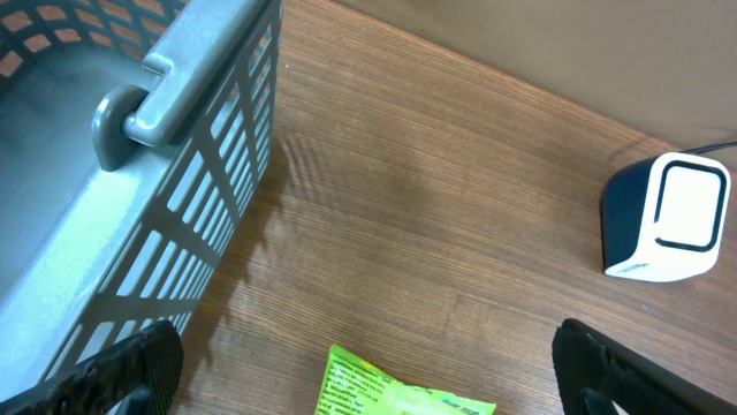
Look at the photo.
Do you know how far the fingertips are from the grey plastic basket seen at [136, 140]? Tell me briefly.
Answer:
96 millimetres, roughly.
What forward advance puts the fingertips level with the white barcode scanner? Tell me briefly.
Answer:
257 millimetres along the approach axis.
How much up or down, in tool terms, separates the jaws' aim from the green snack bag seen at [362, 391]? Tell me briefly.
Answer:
199 millimetres down in the wrist view.
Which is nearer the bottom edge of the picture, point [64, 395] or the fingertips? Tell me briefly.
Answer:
Point [64, 395] is closer to the bottom edge than the fingertips.
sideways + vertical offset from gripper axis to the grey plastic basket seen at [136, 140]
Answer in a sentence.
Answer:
The gripper should go 74 millimetres to the left and 40 millimetres up.
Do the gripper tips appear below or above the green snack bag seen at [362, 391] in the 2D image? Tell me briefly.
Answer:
In the 2D image, the gripper tips are above the green snack bag seen at [362, 391].
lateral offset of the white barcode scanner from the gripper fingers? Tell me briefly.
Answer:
Best guess: 286 millimetres to the right.
